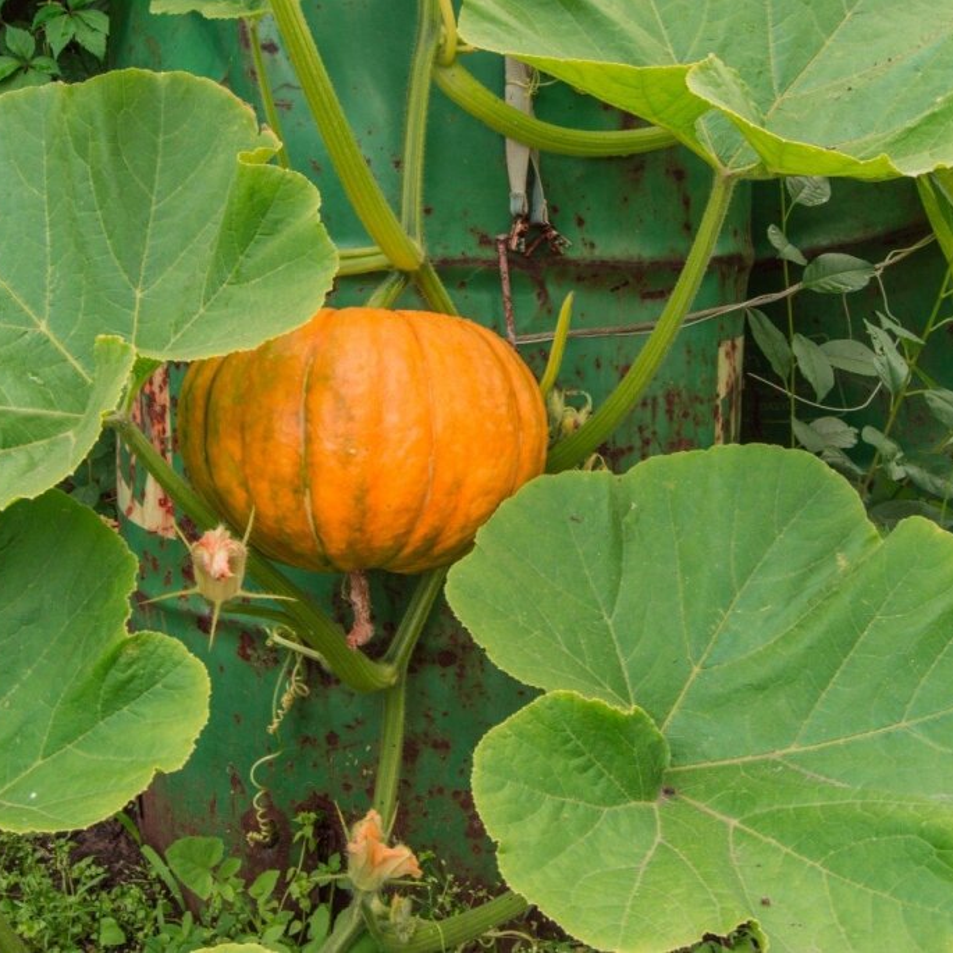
[request] Estimate depth: the large pumpkin leaf at (x=803, y=21). Use centimetres. Round it. Don't use digits.
[reply] one hundred forty-seven centimetres
[request] Can you estimate how long the orange pumpkin at (x=365, y=438) is? Use centimetres. Round it. Don't use digits.
[reply] twenty-seven centimetres
